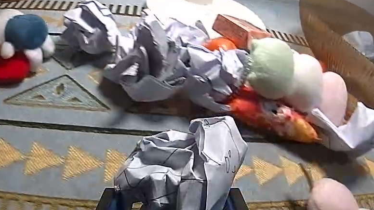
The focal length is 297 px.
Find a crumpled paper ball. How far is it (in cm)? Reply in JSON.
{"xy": [180, 198], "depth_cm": 9.6}
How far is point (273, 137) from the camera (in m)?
0.241
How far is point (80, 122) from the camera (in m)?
0.212
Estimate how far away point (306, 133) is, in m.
0.221
